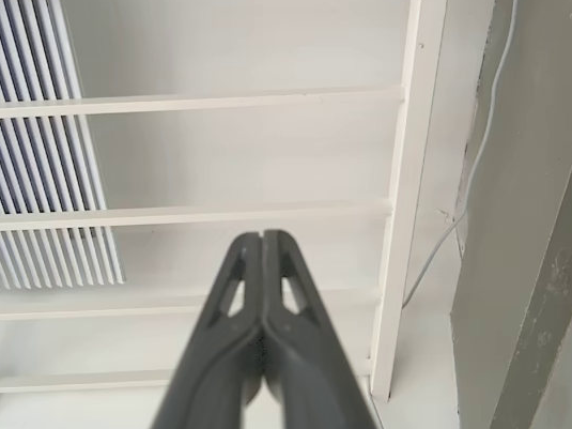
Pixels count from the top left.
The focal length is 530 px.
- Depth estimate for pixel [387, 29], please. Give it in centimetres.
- 96.2 centimetres
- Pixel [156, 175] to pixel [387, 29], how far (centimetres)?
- 53.3 centimetres
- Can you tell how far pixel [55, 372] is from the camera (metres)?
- 1.123 metres
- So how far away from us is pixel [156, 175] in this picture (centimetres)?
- 108.0 centimetres
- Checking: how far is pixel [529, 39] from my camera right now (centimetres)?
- 78.3 centimetres
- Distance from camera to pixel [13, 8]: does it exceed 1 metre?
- no
